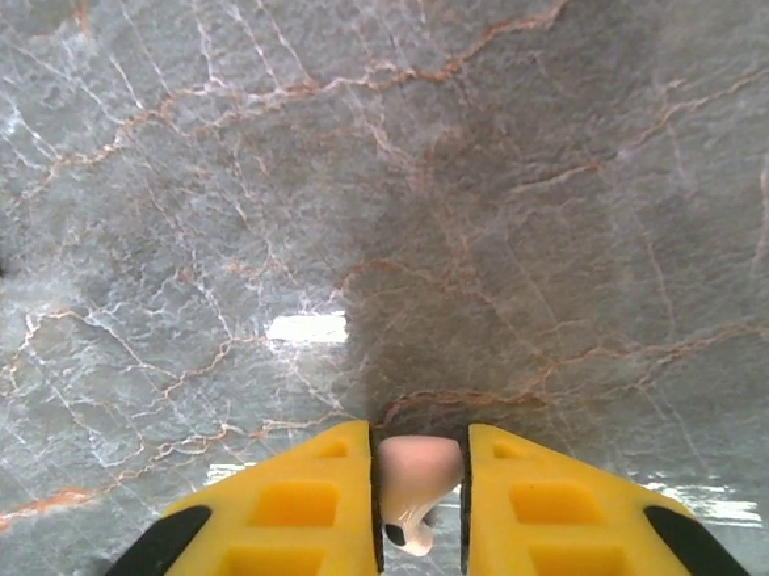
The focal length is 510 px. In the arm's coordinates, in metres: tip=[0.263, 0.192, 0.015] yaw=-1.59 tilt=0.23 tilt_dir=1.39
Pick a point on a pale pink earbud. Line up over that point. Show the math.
Pale pink earbud: pixel (421, 467)
Going straight down, the gripper lands at: (427, 449)
Offset right in the image ≈ 0.001 m
Offset up in the image ≈ 0.001 m
Image right, in the arm's axes = (cos(yaw), sin(yaw)) = (cos(-1.59), sin(-1.59)) = (-0.019, -1.000)
Image up, in the arm's axes = (-sin(yaw), cos(yaw)) = (1.000, -0.019)
Move = offset right · image right + offset up · image up = 0.001 · (-0.019, -1.000) + 0.001 · (1.000, -0.019) = (0.001, -0.001) m
New position = tip + move = (0.263, 0.192) + (0.001, -0.001) = (0.264, 0.191) m
Length of the move = √(0.001² + (-0.001)²) = 0.001 m
Lined up to begin with (within 0.02 m)? 0.001 < 0.02, so yes
